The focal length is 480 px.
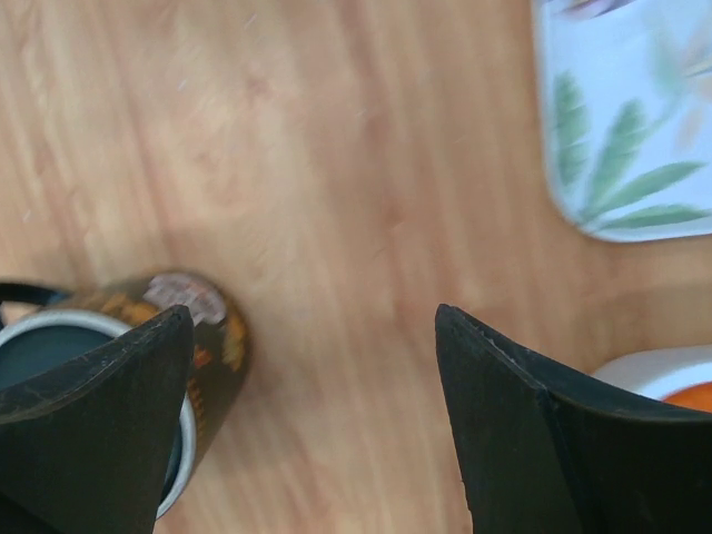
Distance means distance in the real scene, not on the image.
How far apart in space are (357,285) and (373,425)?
0.297 feet

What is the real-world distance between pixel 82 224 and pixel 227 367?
13.8 cm

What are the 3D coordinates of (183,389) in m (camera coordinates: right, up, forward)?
(-0.051, -0.036, 0.135)

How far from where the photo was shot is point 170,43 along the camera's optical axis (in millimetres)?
268

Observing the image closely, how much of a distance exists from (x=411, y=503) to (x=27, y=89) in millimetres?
353

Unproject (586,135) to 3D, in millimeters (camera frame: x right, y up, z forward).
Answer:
(127, 73, 275)

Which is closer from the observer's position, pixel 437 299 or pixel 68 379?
pixel 68 379

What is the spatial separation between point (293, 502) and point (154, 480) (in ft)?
0.744

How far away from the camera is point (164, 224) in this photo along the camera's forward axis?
0.930 ft

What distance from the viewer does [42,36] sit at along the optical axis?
0.873 ft

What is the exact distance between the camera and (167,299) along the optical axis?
8.90 inches

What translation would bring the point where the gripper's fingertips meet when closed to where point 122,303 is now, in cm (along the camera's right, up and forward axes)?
(-8.3, 0.1, 5.3)

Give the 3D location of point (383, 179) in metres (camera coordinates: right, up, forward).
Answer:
(0.015, 0.051, 0.282)

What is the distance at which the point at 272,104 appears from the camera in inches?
10.80

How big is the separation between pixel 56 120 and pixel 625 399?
0.316 meters

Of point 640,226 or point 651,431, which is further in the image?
point 640,226

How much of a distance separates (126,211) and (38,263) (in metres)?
0.068

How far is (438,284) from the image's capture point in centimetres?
29.1

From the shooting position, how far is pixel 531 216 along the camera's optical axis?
11.26 inches

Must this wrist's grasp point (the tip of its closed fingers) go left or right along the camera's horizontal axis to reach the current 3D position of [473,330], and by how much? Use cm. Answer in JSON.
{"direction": "right", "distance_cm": 4.8}

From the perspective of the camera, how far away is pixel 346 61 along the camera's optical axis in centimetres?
27.2

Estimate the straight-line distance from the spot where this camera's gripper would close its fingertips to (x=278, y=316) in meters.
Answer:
0.148

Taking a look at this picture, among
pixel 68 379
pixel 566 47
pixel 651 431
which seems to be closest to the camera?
pixel 651 431

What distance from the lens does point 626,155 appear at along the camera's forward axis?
277 millimetres

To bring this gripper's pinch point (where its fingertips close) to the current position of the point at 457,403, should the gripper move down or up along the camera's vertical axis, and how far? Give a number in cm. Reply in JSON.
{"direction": "down", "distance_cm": 1.8}

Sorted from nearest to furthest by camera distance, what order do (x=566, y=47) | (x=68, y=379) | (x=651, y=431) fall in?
(x=651, y=431) < (x=68, y=379) < (x=566, y=47)
